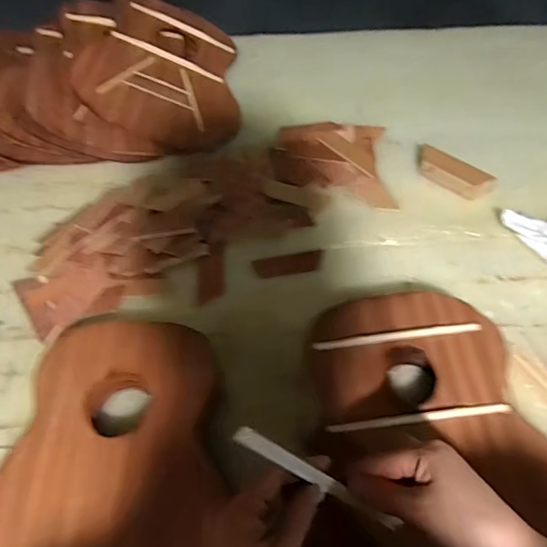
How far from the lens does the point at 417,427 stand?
45.2 centimetres

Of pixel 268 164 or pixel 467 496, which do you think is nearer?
pixel 467 496

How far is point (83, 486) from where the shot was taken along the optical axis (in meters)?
0.451

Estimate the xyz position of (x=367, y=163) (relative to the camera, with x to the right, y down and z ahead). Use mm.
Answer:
(138, -161, 675)

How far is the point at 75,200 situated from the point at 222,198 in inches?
8.83

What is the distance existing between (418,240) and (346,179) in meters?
0.134

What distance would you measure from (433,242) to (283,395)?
280 millimetres

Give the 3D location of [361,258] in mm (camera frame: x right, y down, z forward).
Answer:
(115, -20, 605)

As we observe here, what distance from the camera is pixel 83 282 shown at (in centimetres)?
60.0

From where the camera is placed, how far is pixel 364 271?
0.597 m

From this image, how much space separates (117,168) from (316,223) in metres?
0.315

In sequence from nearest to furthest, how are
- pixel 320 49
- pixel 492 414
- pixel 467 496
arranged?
pixel 467 496 < pixel 492 414 < pixel 320 49

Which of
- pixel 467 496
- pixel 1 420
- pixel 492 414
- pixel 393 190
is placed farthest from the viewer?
pixel 393 190

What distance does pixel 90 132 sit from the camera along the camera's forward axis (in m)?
0.646

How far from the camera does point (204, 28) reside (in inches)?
31.99

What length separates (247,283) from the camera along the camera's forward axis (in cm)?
59.5

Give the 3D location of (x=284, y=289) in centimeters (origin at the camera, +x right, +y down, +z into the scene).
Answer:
(1.4, 2.0, 59.2)

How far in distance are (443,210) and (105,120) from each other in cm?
48.4

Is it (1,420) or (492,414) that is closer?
(492,414)

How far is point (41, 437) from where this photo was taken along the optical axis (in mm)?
481

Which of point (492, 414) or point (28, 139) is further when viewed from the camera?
point (28, 139)

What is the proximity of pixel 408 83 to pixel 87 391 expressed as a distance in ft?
2.315

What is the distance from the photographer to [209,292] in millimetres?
590
